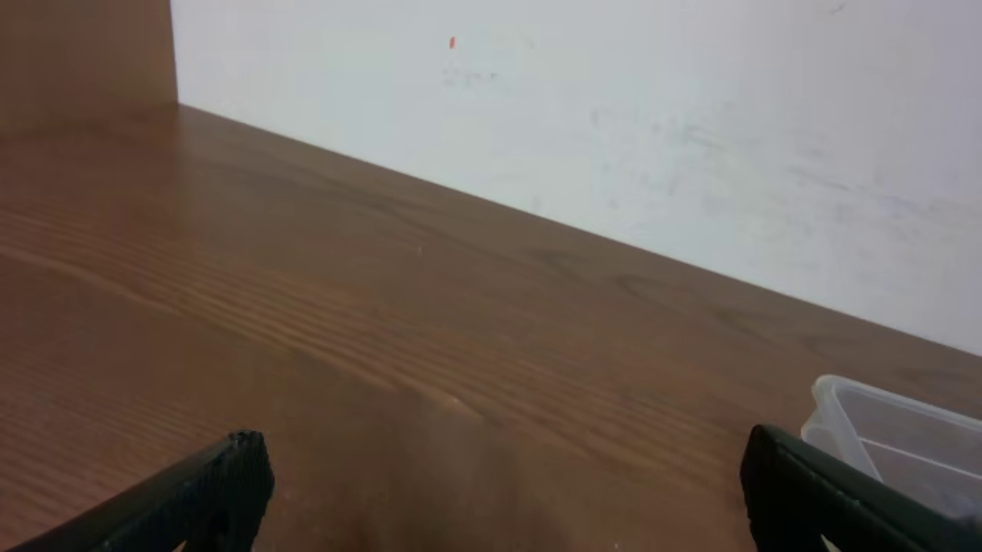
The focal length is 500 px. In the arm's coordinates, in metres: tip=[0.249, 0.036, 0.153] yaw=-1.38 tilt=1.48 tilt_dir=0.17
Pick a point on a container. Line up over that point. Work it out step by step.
Container: pixel (901, 439)
Going straight down, the gripper lands: below the image
Gap right in the image ≈ 0.265 m
Gap up in the image ≈ 0.130 m
Image right, in the arm's axes = (cos(yaw), sin(yaw)) = (cos(-1.38), sin(-1.38)) = (0.190, -0.982)
Image up, in the arm's axes = (-sin(yaw), cos(yaw)) = (0.982, 0.190)
Move = gap right × image right + gap up × image up = 0.265 × (0.190, -0.982) + 0.130 × (0.982, 0.190) = (0.178, -0.236) m
New position = tip + move = (0.249, 0.036) + (0.178, -0.236) = (0.427, -0.200) m
Distance to move = √(0.178² + (-0.236)²) = 0.296 m
Lined up to begin with (within 0.02 m)? 0.296 ≥ 0.02, so no
